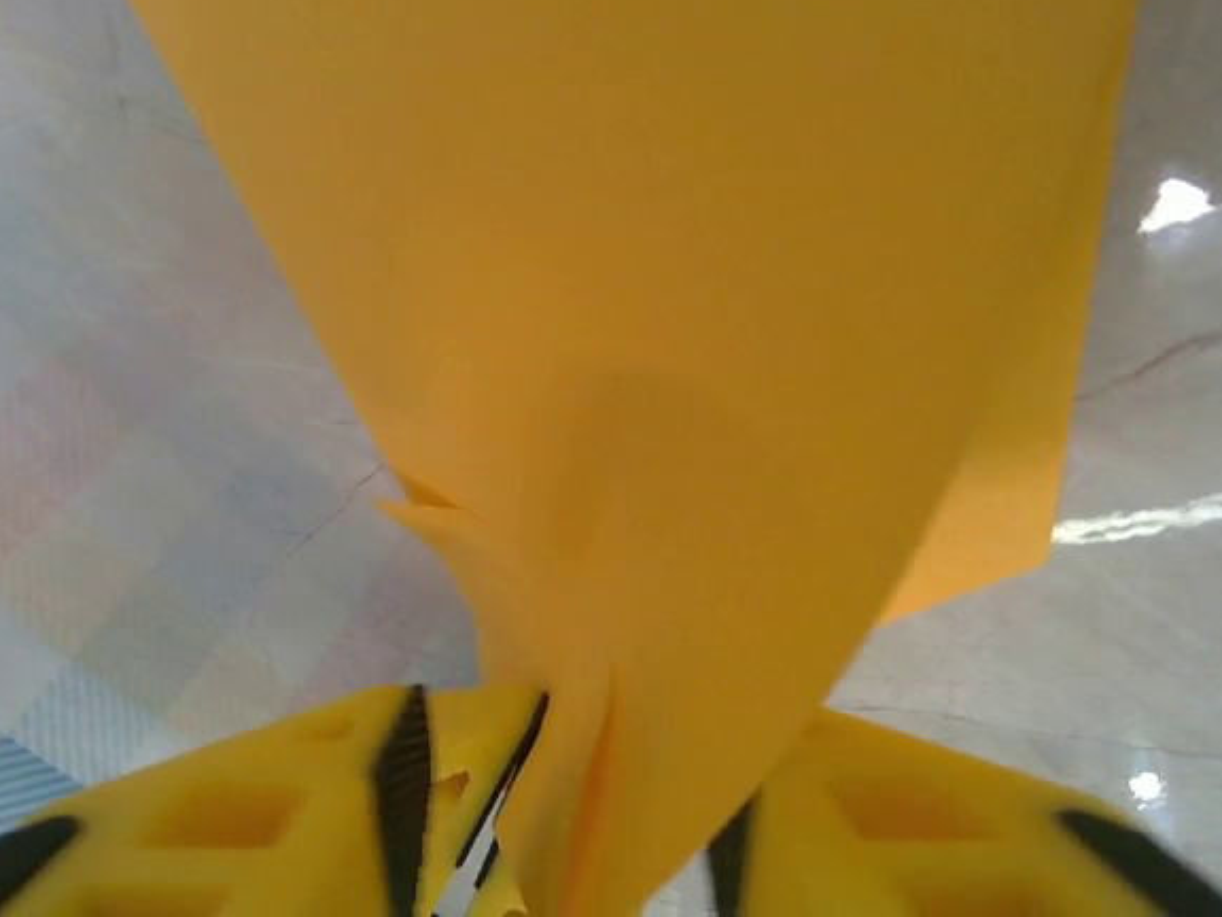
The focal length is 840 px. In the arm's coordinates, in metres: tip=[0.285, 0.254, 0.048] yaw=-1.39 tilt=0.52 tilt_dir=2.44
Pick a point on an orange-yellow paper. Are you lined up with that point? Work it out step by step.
Orange-yellow paper: pixel (669, 211)
Where the gripper would land: (664, 491)
Gap right in the picture ≈ -0.002 m
Gap up in the picture ≈ 0.045 m
Picture right, in the arm's axes = (cos(yaw), sin(yaw)) = (cos(-1.39), sin(-1.39)) = (0.180, -0.984)
Picture up, in the arm's axes = (-sin(yaw), cos(yaw)) = (0.984, 0.180)
Move = gap right × picture right + gap up × picture up = -0.002 × (0.180, -0.984) + 0.045 × (0.984, 0.180) = (0.044, 0.010) m
New position = tip + move = (0.285, 0.254) + (0.044, 0.010) = (0.329, 0.264) m
Length of the move = √(0.044² + 0.010²) = 0.045 m
Lined up (within 0.02 m)? 0.045 ≥ 0.02, so no
